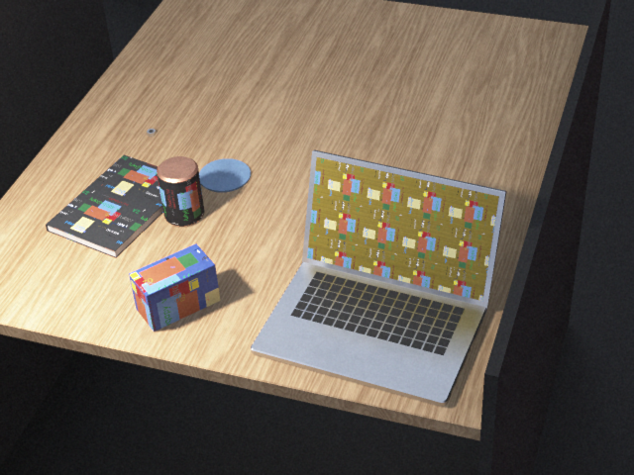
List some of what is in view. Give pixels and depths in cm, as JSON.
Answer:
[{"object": "coaster", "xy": [224, 175], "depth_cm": 225.5}, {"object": "can", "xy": [180, 191], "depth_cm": 209.6}]

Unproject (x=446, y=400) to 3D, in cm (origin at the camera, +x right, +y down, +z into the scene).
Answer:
(19.6, 24.8, 180.2)

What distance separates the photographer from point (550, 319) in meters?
2.482

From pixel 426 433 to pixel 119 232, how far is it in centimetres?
113.4

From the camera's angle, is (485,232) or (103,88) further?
(103,88)

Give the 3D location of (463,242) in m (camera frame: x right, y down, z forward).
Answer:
(0.237, 0.009, 1.924)

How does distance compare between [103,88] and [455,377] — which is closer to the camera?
[455,377]

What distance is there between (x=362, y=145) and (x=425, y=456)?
927 millimetres

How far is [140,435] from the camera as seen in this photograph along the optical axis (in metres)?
2.971

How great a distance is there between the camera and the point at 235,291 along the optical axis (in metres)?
2.020

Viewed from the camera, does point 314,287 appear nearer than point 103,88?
Yes

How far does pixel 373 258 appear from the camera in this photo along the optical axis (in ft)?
6.546

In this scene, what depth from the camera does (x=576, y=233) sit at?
281.1 centimetres

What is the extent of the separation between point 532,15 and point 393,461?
2.122m

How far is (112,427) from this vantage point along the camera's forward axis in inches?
117.89

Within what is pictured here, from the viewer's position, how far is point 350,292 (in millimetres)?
1986

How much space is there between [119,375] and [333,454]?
0.629 m

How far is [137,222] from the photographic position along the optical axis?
2.144 metres
